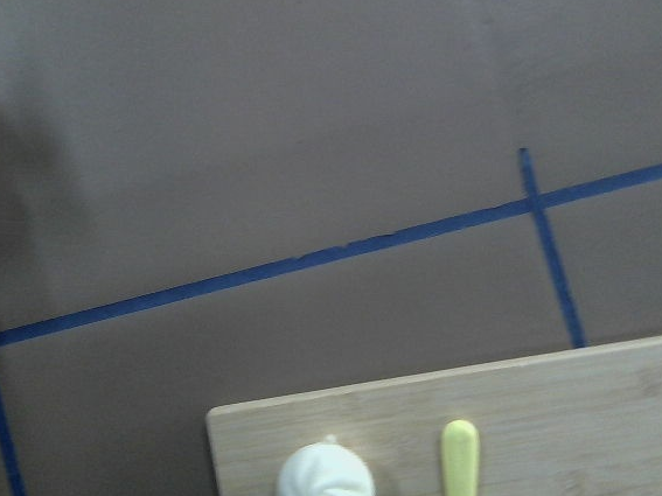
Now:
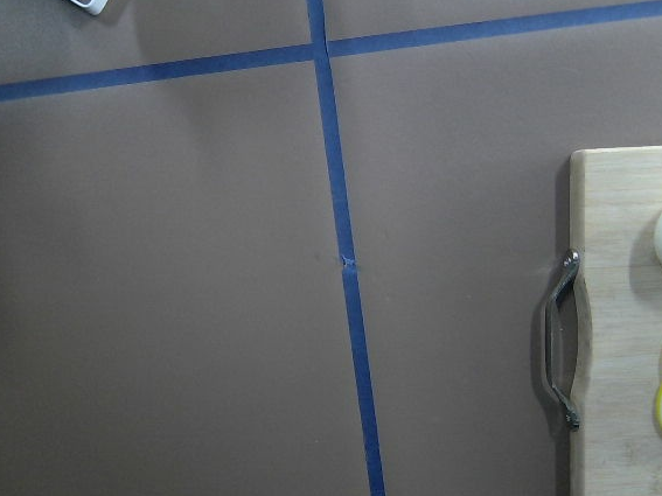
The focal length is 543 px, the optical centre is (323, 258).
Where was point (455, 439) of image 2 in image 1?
out of view
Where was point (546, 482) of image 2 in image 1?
out of view
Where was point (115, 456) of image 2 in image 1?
out of view
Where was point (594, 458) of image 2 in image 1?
out of view
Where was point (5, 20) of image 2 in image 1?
out of view
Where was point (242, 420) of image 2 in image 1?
out of view
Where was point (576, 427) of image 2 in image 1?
out of view
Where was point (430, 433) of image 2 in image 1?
out of view
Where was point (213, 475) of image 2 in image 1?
out of view
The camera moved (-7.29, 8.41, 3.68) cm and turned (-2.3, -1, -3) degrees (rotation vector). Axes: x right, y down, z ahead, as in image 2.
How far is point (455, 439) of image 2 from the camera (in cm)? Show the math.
In image 1: out of view, so can't triangulate
Depth by eye ≈ 36.4 cm
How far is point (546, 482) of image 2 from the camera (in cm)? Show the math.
In image 1: out of view, so can't triangulate
Depth by eye ≈ 36.8 cm
